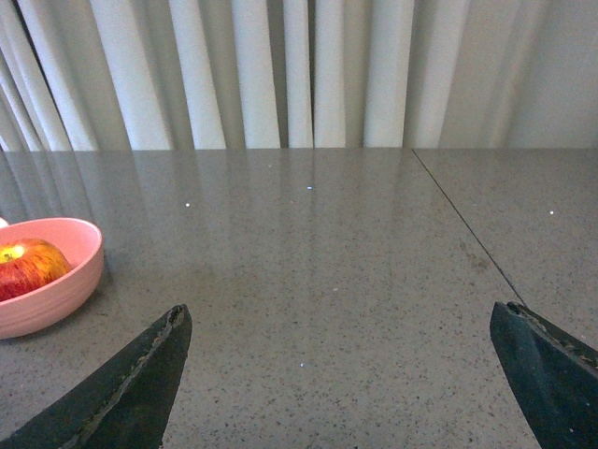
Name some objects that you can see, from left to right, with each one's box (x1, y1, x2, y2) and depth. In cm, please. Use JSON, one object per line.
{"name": "pink bowl", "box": [0, 218, 104, 339], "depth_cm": 36.2}
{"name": "white curtain", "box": [0, 0, 598, 152], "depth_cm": 66.0}
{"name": "red apple", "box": [0, 239, 71, 301], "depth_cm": 29.4}

